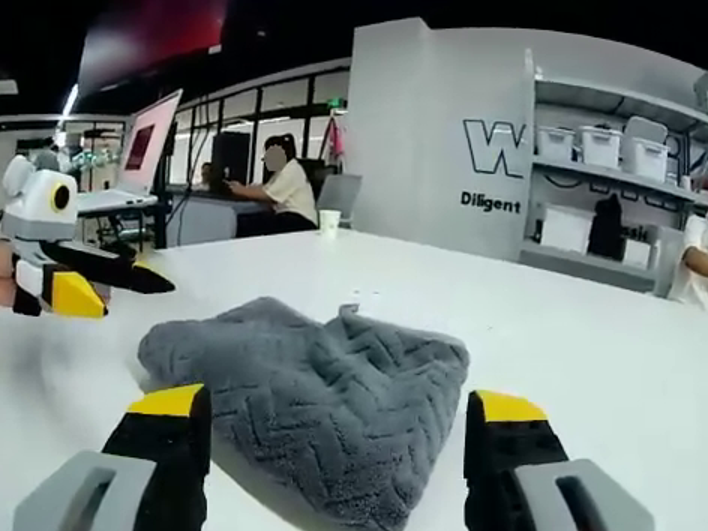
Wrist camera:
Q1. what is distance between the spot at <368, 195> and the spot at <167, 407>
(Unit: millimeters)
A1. 2900 millimeters

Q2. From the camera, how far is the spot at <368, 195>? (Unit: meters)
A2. 2.890 meters

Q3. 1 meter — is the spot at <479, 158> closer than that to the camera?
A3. No

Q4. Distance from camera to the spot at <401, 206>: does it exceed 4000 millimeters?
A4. No

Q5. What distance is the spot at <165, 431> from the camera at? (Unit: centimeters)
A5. 6.8 centimeters

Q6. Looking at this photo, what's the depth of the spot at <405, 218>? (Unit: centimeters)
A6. 276.6 centimeters

